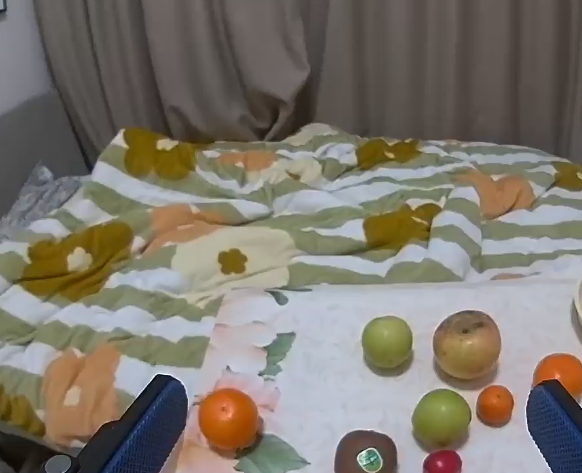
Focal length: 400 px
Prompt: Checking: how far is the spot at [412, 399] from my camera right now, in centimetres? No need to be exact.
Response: I'd say 37 centimetres.

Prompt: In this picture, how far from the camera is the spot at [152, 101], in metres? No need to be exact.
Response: The depth is 1.48 metres.

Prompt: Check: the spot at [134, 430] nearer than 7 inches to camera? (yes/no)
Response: Yes

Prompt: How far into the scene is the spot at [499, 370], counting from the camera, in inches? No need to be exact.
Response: 15 inches from the camera.

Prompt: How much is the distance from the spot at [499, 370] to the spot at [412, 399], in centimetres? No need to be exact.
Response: Approximately 11 centimetres.

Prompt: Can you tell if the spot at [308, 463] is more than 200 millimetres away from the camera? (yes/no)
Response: Yes

